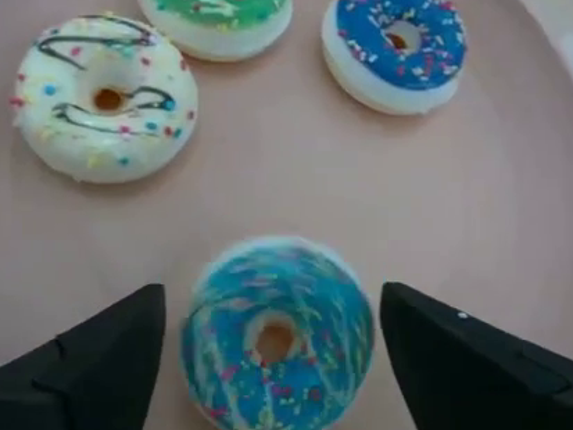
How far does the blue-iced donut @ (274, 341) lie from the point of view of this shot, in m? 0.104m.
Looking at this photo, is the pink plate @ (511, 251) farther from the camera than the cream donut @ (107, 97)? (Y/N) Y.
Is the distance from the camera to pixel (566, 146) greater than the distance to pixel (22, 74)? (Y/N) Y.
